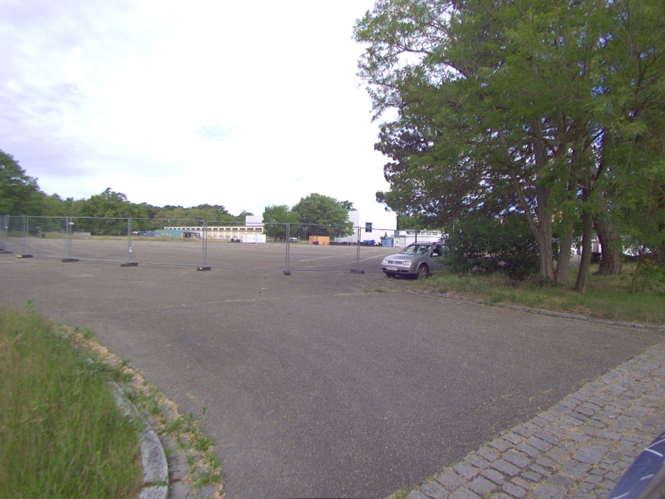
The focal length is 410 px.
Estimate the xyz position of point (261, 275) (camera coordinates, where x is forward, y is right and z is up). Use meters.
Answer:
(15.02, -2.60, -0.93)

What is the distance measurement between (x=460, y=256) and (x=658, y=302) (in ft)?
18.1

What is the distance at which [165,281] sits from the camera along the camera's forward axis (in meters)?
12.4

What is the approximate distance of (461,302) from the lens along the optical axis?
412 inches

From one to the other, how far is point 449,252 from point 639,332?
7510 mm

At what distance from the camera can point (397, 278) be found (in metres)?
15.8

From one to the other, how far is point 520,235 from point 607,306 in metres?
4.09

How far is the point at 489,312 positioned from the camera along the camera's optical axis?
9140 mm

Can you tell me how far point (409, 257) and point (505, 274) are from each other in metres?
3.84

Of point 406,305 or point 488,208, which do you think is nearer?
point 406,305

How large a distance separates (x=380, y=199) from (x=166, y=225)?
10253mm

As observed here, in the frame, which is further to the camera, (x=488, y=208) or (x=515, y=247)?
(x=488, y=208)

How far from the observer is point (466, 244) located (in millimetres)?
14345

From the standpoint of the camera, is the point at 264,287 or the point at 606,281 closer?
the point at 264,287

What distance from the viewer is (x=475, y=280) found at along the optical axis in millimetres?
11761

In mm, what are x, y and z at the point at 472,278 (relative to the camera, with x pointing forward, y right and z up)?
(11753, 3966, -789)

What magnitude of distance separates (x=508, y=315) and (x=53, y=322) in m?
8.54

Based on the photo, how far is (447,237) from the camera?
14.2 m

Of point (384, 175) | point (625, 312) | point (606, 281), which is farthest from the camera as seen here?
point (384, 175)

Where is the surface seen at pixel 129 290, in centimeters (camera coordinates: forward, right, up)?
(1019, -505, -98)

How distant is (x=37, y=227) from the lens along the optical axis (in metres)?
19.8

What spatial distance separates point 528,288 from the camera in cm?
1168

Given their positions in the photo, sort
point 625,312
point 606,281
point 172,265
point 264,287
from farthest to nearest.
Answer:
point 172,265, point 606,281, point 264,287, point 625,312
